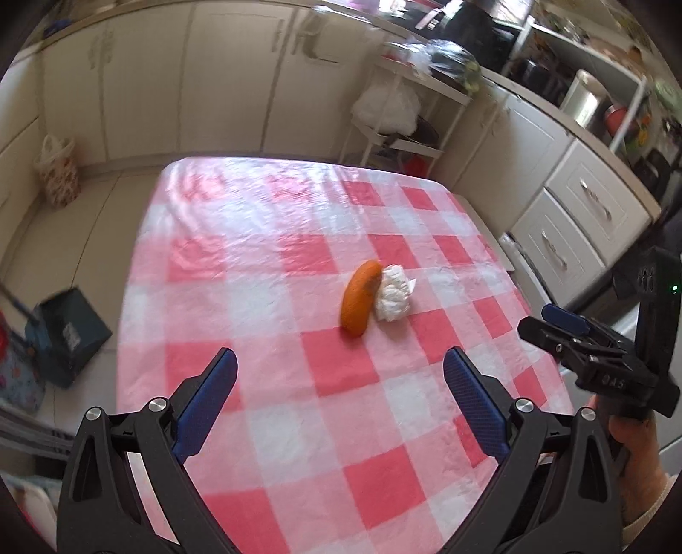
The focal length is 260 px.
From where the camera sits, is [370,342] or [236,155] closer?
[370,342]

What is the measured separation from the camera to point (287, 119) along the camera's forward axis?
92.2cm

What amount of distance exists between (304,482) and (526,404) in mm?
150

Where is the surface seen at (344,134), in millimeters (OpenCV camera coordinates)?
(27, -626, 1040)

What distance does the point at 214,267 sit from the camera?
22.4 centimetres

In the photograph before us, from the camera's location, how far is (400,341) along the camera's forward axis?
238mm

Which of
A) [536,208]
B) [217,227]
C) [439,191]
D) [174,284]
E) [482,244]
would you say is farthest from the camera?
[536,208]

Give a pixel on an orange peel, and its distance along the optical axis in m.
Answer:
(359, 298), 0.231 m

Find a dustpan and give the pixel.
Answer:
(64, 331)

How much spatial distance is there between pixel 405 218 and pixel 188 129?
98.1cm

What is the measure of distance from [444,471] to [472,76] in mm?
1081

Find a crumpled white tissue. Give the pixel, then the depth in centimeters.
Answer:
[394,293], 24.4 centimeters

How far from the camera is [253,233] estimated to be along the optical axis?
0.866ft

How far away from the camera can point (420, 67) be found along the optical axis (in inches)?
24.22

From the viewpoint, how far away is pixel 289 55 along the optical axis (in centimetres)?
69.2

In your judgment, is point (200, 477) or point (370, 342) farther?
point (370, 342)

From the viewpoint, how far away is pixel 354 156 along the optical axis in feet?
3.580

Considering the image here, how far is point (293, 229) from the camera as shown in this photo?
28.5 cm

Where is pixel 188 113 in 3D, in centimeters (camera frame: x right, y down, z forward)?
(-59.0, -64.1, 76.1)

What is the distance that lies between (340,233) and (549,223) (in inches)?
29.75
